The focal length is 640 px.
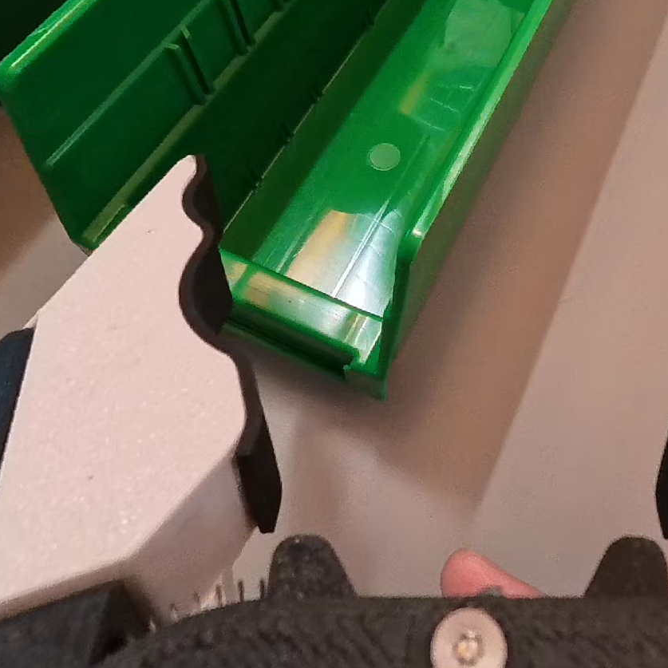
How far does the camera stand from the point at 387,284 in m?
0.23

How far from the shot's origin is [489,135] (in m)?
0.15

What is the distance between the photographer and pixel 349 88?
261mm

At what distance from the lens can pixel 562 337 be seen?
217 millimetres

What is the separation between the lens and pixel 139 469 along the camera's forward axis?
0.08 m
